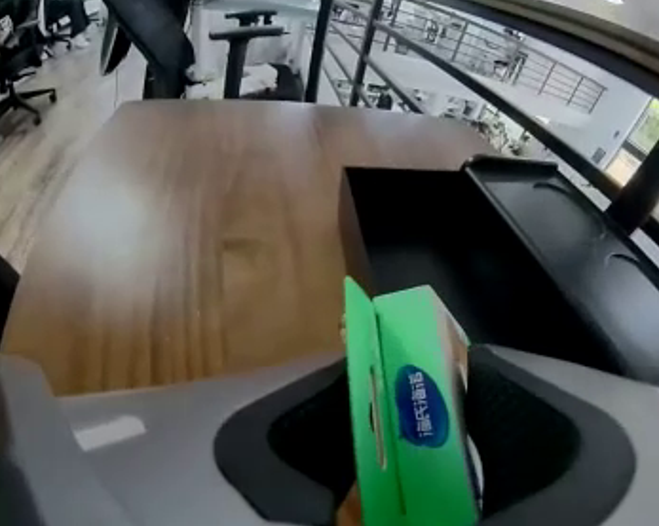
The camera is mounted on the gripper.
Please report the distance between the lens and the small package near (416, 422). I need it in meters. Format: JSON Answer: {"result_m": 0.094}
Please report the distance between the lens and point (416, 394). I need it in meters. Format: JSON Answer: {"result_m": 0.097}
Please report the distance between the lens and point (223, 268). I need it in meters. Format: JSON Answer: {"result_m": 0.222}
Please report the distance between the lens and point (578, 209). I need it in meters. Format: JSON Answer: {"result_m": 0.203}
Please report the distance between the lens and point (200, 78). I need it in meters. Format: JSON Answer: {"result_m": 1.103}
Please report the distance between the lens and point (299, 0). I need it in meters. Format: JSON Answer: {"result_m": 1.427}
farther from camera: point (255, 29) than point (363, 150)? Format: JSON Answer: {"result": true}
